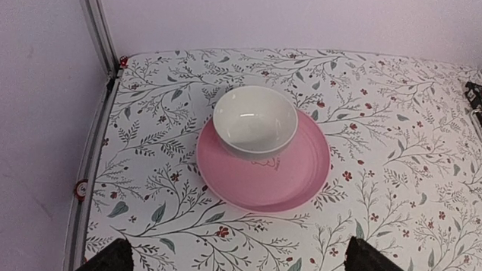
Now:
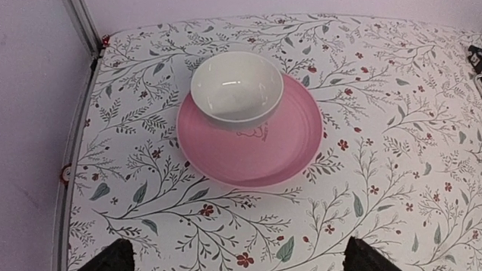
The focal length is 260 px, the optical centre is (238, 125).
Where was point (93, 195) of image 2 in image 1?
[111, 212]
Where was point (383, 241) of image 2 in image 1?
hidden
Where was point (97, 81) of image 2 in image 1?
[116, 101]
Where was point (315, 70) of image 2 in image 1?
[323, 105]
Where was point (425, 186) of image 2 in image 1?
[420, 214]
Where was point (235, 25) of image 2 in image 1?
[249, 57]
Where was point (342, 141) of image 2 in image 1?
[346, 172]
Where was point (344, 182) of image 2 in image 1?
[348, 210]
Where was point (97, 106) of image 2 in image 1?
[116, 126]
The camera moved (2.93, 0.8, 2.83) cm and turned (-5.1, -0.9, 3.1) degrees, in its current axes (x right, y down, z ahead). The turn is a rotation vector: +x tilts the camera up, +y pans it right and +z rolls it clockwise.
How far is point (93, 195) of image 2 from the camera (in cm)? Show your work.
Match in image 1: (111, 212)
Lens distortion: too large to triangulate
Estimated depth: about 30.9 cm
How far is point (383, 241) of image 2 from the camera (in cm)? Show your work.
Match in image 1: hidden, so can't triangulate
Estimated depth: about 27.5 cm
